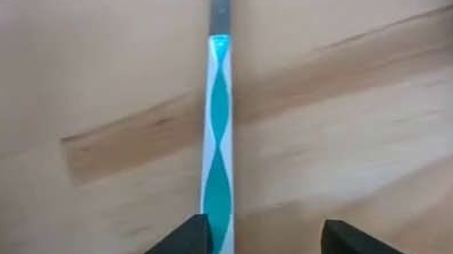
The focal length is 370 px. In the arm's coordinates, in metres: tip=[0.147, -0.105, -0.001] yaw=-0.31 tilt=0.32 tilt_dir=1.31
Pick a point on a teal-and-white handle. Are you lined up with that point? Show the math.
Teal-and-white handle: pixel (217, 129)
Spot straight below the gripper: (263, 226)
Gap right in the picture ≈ -0.015 m
Gap up in the picture ≈ 0.031 m
Picture right, in the arm's axes = (cos(yaw), sin(yaw)) = (cos(-0.31), sin(-0.31)) = (0.952, -0.305)
Picture up, in the arm's axes = (-sin(yaw), cos(yaw)) = (0.305, 0.952)
Move = gap right × picture right + gap up × picture up = -0.015 × (0.952, -0.305) + 0.031 × (0.305, 0.952) = (-0.005, 0.034) m
Target = tip + move = (0.147, -0.105) + (-0.005, 0.034) = (0.142, -0.071) m
Distance to move = √((-0.005)² + 0.034²) = 0.034 m
Lined up (within 0.02 m)? 0.034 ≥ 0.02, so no
